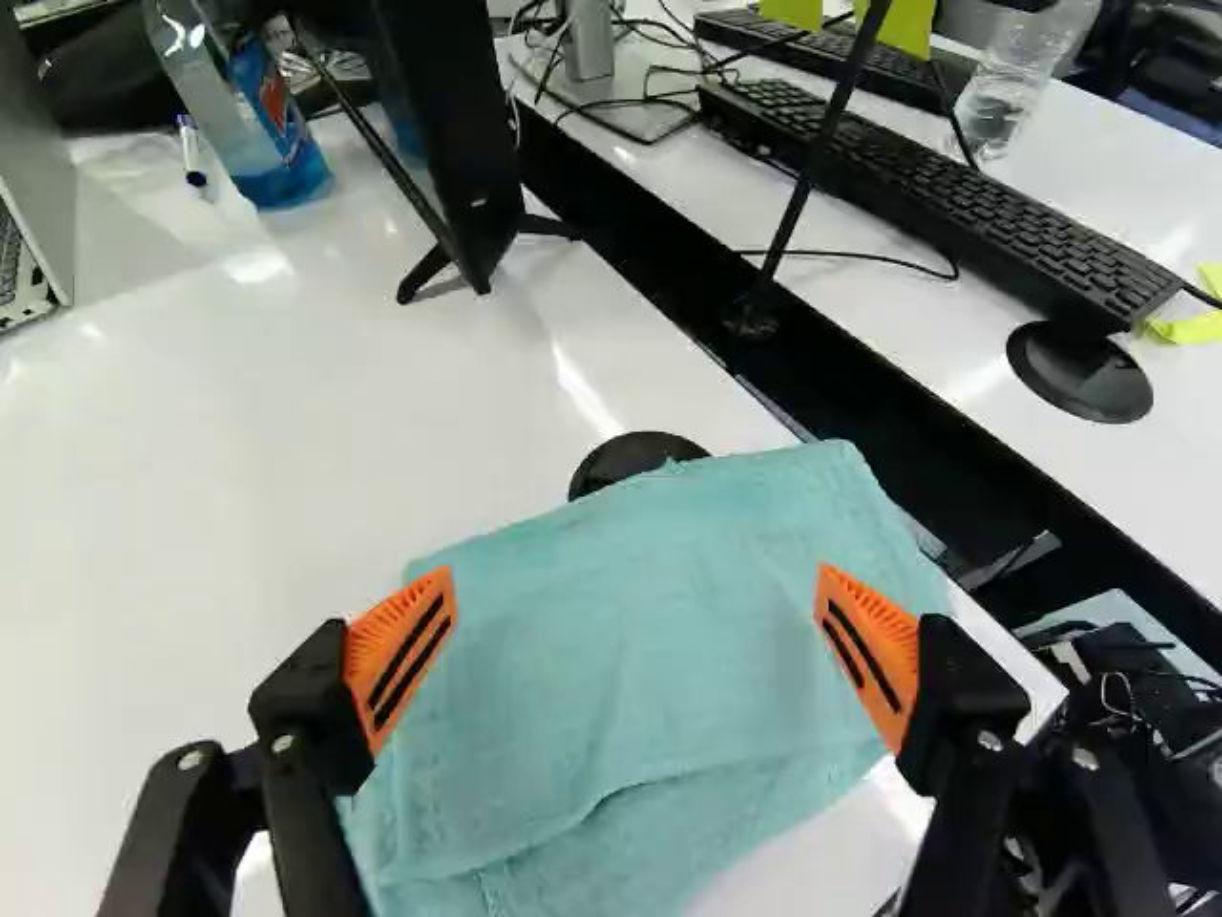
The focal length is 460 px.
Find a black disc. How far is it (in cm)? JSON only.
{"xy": [638, 455], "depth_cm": 26.4}
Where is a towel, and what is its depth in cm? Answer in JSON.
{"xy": [631, 650], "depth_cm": 18.2}
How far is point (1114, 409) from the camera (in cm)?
27.5
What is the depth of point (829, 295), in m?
0.333
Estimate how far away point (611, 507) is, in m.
0.227
